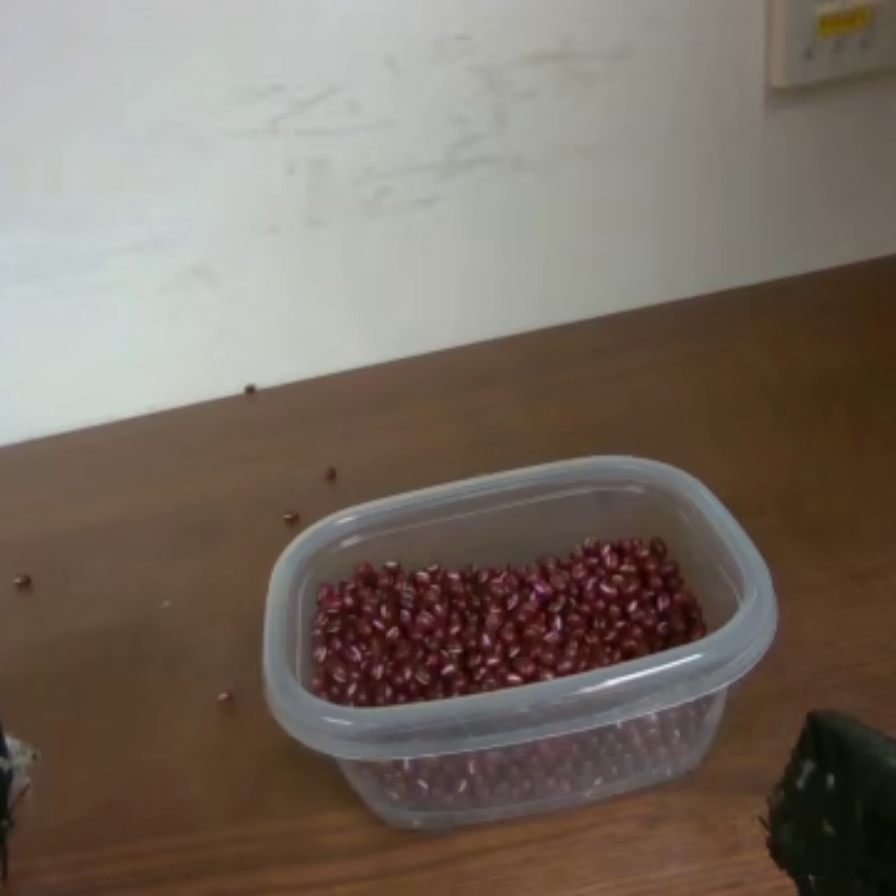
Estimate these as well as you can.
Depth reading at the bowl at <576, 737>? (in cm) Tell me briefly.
Maybe 24.3 cm.
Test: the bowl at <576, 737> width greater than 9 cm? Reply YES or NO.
YES
